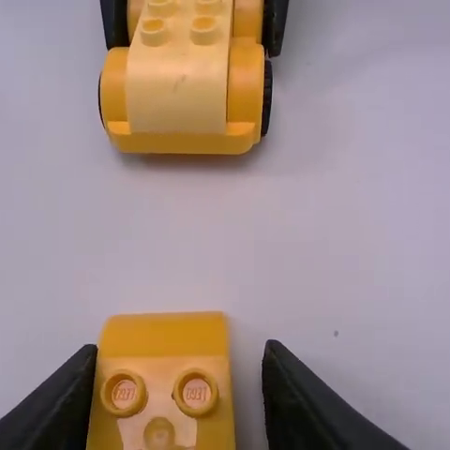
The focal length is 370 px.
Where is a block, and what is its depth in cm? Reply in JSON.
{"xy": [162, 336], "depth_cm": 9.1}
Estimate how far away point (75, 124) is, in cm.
16.2
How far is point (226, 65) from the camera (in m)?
0.114
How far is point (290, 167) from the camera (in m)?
0.137
